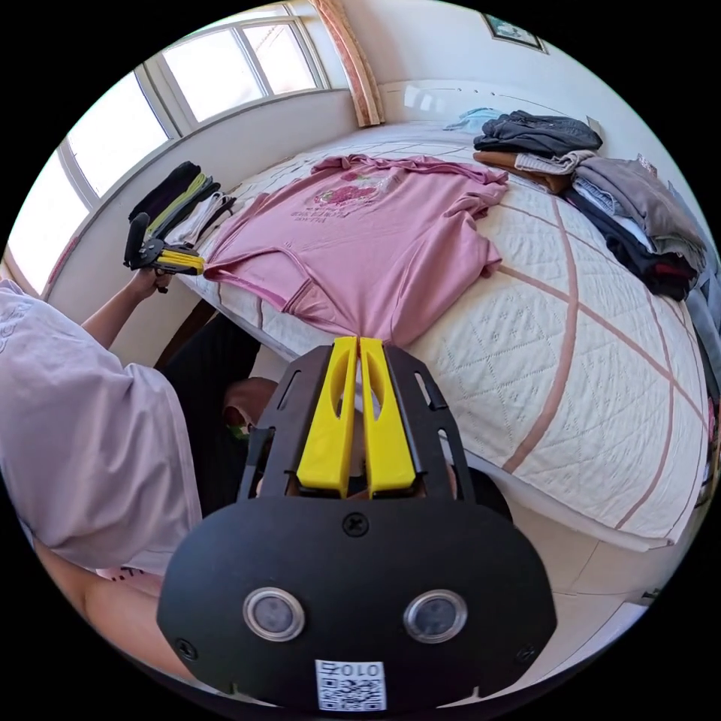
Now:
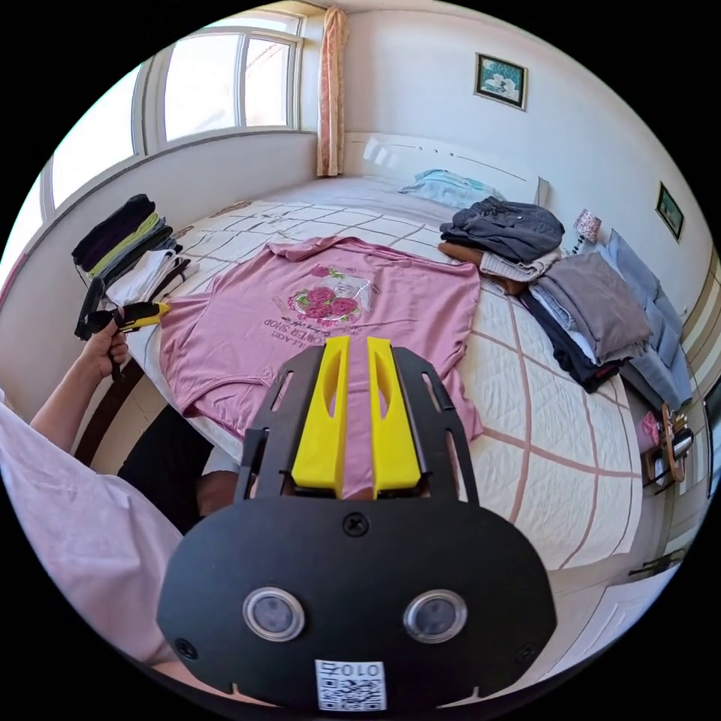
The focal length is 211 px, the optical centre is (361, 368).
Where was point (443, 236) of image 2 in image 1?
[477, 147]
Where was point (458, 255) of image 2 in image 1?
[493, 161]
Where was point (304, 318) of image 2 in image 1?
[325, 204]
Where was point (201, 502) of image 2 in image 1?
[230, 398]
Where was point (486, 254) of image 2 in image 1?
[520, 155]
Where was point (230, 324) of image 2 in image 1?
[263, 223]
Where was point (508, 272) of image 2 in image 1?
[544, 166]
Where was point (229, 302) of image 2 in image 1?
[265, 212]
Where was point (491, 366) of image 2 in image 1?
[521, 227]
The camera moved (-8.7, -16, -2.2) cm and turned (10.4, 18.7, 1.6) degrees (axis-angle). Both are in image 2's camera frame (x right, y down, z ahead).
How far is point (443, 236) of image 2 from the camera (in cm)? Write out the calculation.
In image 1: (477, 147)
Lens distortion: too large to triangulate
Depth by eye ≈ 57.3 cm
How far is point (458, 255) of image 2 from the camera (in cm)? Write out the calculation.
In image 1: (493, 161)
Lens distortion: too large to triangulate
Depth by eye ≈ 55.2 cm
